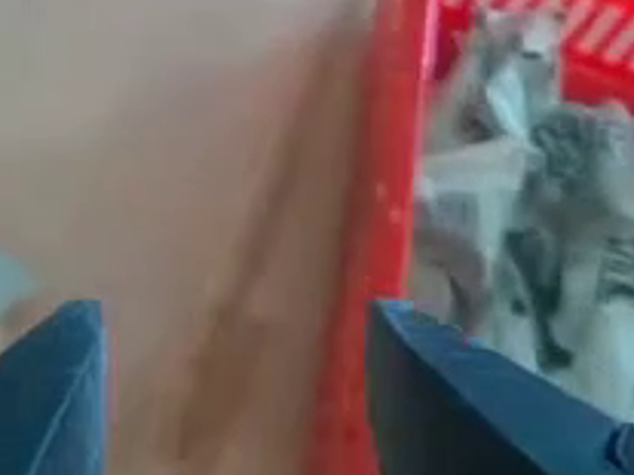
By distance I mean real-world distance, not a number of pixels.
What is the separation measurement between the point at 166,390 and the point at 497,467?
0.363 ft

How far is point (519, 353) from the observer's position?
0.175 m

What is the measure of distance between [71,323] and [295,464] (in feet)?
0.321

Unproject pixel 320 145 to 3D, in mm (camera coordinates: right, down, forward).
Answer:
(0, -20, 219)

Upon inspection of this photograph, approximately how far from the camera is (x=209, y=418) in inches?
7.22

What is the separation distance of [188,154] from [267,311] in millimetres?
37

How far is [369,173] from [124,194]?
52mm

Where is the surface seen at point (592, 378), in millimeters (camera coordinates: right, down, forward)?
(44, 23, 175)

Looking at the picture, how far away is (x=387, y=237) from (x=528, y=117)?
6.5cm

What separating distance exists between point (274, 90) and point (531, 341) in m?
0.079

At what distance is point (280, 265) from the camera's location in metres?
0.202

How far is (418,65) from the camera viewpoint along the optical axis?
0.166m

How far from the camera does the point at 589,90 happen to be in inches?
9.83

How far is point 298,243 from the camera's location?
206mm

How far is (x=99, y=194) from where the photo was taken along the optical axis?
194 mm

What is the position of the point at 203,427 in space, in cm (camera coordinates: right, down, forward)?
(-2.1, 3.4, 18.2)

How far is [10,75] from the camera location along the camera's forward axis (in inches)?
7.80

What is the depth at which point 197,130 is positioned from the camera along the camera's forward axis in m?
0.209
